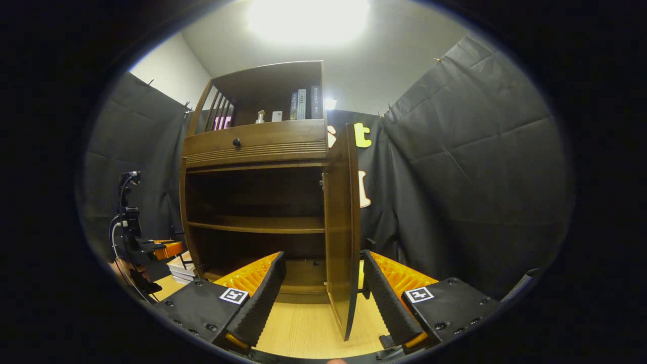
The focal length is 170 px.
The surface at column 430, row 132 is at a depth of 752 mm.
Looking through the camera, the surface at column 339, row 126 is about 1372 mm away.
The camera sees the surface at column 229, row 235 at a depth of 717 mm.
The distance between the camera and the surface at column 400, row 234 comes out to 1031 mm.
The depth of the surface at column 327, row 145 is 473 mm.
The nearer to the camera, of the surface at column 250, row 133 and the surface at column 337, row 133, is the surface at column 250, row 133.
